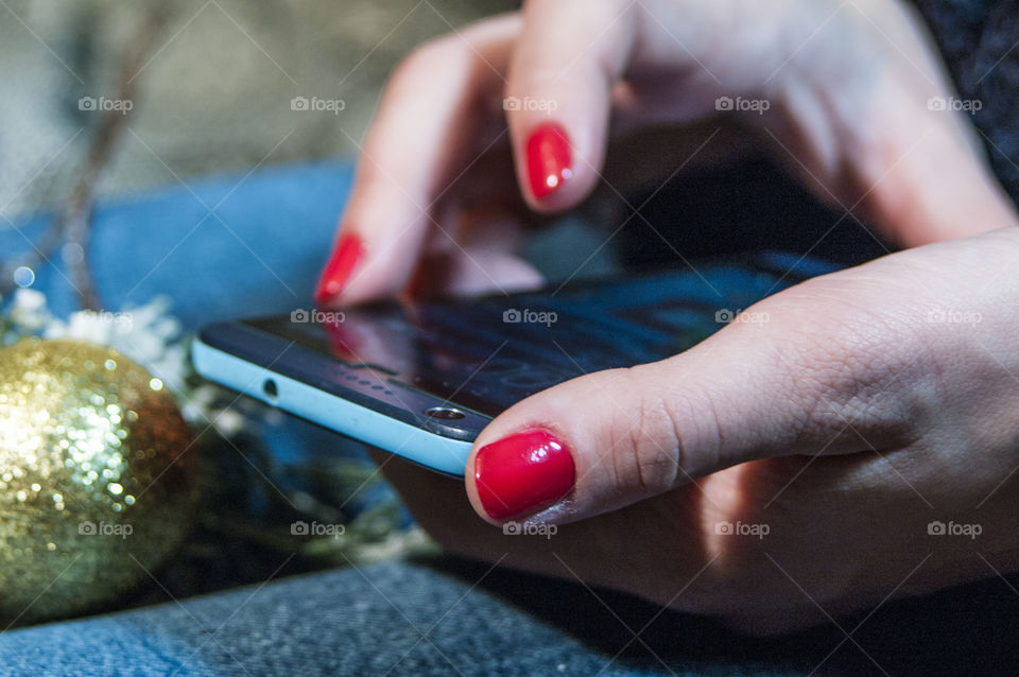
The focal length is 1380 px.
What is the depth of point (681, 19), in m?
0.304
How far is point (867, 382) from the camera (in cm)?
17.8
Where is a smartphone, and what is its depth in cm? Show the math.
Position in the image: (479, 348)
Edges: (203, 375), (834, 268)
Size in the image = sqrt((834 - 203)**2 + (375 - 268)**2) = 640 px
True size ~ 10.5 cm
Depth = focal length * true size / size in the image = 1380 * 10.5 / 640 = 22.6 cm
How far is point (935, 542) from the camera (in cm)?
20.0
